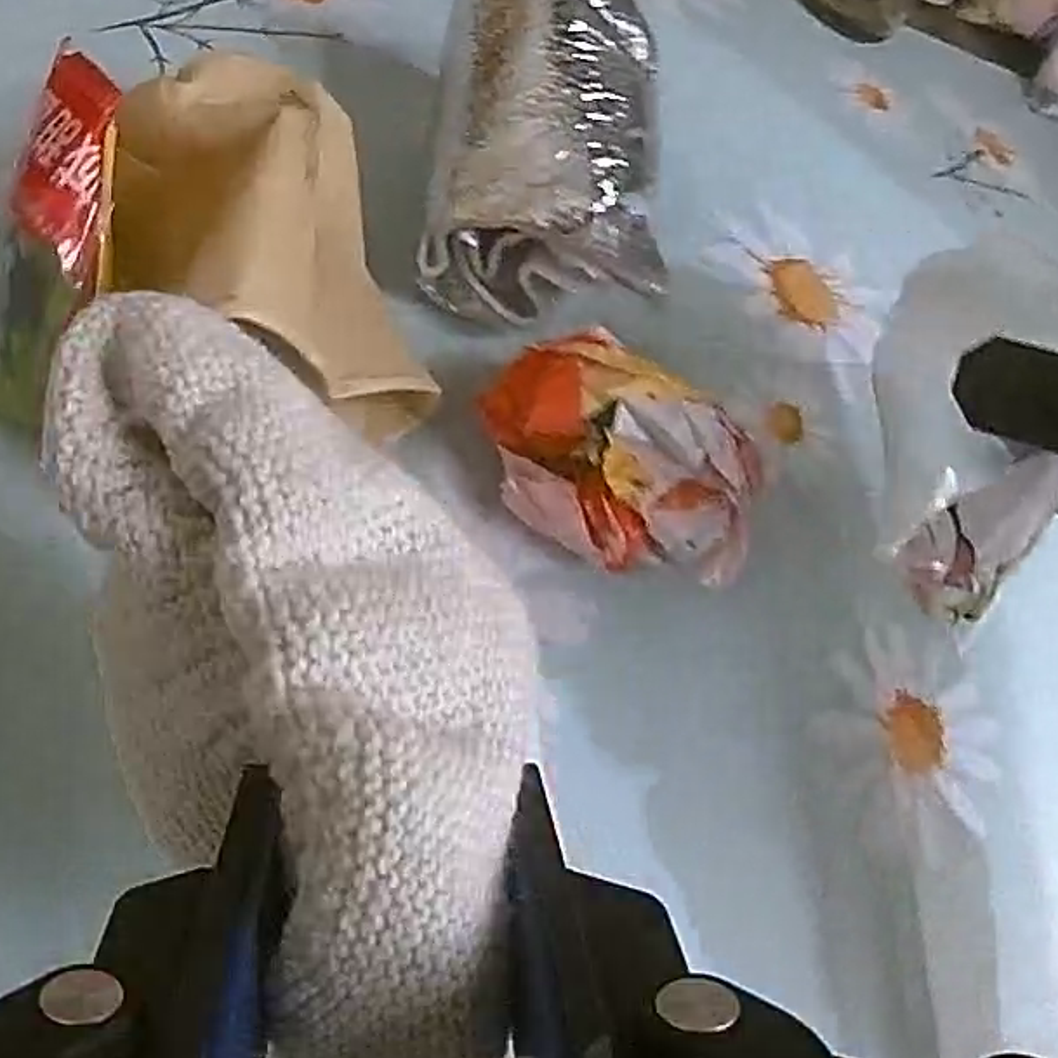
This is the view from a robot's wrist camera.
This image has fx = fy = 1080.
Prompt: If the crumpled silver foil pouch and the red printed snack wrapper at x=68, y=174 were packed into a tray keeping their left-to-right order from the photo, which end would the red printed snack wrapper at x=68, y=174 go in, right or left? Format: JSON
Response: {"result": "left"}

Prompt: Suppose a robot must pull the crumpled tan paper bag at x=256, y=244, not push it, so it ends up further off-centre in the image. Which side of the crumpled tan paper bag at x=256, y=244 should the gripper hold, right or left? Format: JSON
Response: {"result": "left"}

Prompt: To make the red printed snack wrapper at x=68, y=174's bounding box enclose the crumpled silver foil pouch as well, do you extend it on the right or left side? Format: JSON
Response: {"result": "right"}

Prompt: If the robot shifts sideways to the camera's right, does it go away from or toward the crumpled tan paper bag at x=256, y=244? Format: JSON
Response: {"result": "away from"}

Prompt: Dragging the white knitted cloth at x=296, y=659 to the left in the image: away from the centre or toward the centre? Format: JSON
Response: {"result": "away from the centre"}

